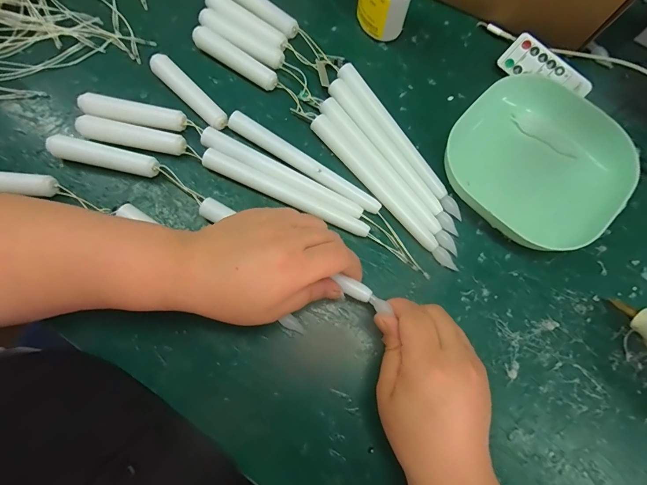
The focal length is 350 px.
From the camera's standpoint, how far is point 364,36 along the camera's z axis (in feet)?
1.173

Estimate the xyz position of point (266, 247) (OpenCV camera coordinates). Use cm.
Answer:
(-3.6, 0.3, 22.1)

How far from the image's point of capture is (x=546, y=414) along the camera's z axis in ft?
0.873

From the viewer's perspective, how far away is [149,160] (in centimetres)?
29.5

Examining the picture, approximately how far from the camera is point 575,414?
267mm

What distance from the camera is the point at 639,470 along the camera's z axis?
0.259m

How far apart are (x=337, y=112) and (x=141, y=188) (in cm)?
18.5

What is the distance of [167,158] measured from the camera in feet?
0.997

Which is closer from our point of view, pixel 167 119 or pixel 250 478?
pixel 250 478

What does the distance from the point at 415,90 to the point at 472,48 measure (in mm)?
82

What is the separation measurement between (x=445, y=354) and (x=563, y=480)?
0.492 ft

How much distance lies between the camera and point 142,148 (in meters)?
0.304

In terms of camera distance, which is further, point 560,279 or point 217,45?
point 217,45

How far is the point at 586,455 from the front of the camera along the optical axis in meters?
0.260

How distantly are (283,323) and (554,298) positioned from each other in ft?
0.739

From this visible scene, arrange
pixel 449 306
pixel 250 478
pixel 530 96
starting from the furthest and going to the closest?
1. pixel 530 96
2. pixel 449 306
3. pixel 250 478

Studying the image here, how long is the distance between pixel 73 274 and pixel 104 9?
11.54 inches

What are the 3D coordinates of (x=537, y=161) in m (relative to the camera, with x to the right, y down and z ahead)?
(0.206, -0.078, 0.335)

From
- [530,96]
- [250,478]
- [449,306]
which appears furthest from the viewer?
[530,96]

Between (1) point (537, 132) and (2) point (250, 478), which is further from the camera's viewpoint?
(1) point (537, 132)

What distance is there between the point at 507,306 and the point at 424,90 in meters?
0.217

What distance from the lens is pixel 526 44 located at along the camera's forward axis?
337mm

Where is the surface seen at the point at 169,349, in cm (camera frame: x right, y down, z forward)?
(-11.9, 8.2, 26.8)
